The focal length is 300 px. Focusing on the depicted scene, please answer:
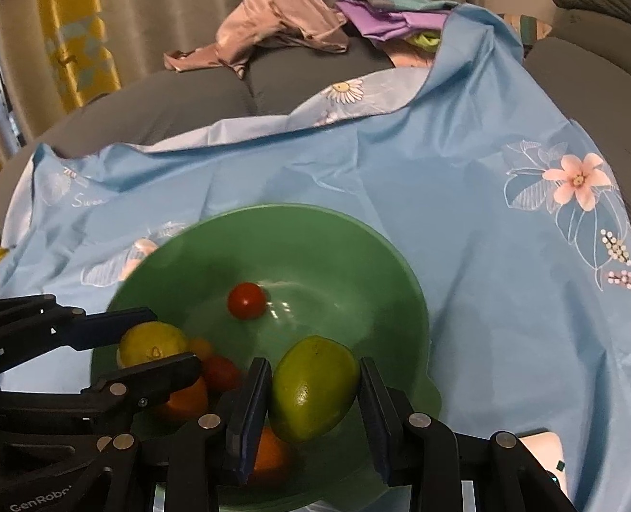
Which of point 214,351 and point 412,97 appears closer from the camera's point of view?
point 214,351

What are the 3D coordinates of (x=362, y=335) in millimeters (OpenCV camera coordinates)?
(35, 58, 209)

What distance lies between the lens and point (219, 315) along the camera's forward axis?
24.0cm

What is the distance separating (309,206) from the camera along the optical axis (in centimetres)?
21.4

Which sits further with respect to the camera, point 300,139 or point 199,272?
point 300,139

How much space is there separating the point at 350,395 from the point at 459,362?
0.480 ft

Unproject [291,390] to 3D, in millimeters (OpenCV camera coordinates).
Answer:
(-9, 47, 95)

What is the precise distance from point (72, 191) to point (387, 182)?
0.616 m

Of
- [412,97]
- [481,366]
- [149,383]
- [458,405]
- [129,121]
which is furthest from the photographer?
[129,121]

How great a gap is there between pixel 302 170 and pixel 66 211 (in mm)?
506

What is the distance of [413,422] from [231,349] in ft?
0.589

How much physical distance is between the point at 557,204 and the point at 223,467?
461mm

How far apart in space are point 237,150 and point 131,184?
222 millimetres

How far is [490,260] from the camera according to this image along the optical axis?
0.278 meters

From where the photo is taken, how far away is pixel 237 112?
19.53 inches

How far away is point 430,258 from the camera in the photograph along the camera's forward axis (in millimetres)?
284

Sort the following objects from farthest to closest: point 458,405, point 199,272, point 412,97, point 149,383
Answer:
point 412,97
point 199,272
point 458,405
point 149,383

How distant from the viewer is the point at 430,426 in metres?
0.069

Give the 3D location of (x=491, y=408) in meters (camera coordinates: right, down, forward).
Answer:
(0.132, 0.109, 0.167)

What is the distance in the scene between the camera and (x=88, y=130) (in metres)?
0.433

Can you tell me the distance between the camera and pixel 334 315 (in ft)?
0.738

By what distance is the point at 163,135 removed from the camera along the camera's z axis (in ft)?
1.558

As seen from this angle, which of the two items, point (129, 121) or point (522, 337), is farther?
point (129, 121)
